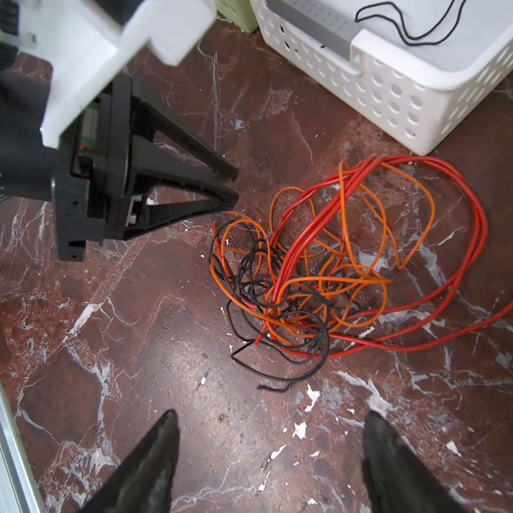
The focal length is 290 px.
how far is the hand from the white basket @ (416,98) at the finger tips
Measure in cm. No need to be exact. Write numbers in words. eighteen centimetres
